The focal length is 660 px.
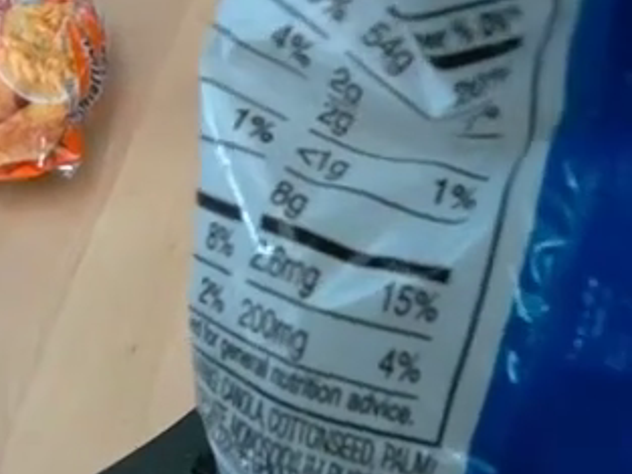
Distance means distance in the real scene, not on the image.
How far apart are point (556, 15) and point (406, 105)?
0.014 m

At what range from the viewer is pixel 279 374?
0.058m

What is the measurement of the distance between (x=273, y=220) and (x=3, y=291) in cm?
25.2

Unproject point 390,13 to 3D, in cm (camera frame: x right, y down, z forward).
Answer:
(0.6, -1.9, 5.5)

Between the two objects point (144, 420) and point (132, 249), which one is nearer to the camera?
point (144, 420)

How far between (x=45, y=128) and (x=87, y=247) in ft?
0.182

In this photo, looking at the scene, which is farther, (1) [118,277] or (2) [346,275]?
(1) [118,277]

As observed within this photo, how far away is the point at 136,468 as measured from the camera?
0.202 feet

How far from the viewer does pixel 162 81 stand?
0.329 m

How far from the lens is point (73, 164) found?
29.2cm

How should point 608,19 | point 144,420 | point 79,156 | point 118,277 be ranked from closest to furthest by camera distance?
point 608,19 → point 144,420 → point 118,277 → point 79,156

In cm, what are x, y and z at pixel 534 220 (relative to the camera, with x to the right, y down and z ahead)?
(1.7, -0.1, 5.2)

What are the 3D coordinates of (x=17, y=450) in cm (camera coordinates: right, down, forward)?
(-10.8, 7.7, 23.8)

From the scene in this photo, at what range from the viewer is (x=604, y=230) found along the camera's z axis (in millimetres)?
51

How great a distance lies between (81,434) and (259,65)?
21.3cm

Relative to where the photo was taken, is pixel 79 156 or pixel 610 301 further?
pixel 79 156

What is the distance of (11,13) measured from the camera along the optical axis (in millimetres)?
313

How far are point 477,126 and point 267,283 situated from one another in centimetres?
2.3

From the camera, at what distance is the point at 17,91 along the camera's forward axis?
288 mm

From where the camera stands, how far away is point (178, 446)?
6.8cm

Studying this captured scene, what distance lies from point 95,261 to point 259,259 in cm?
23.5

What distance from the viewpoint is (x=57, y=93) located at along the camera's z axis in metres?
0.290

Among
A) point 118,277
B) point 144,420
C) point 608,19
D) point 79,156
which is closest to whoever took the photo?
point 608,19
